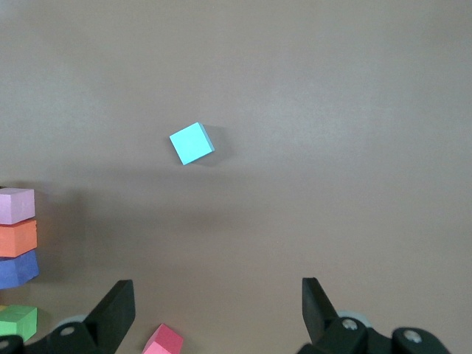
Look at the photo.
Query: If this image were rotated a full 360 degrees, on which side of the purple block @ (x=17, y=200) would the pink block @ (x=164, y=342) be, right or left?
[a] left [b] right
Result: [b]
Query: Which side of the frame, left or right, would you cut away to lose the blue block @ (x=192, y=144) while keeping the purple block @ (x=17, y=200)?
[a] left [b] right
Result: [b]
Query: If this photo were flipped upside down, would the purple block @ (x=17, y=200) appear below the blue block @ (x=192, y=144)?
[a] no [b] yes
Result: [a]
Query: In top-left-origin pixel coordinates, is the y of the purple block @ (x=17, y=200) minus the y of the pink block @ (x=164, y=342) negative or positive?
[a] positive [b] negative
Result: [b]
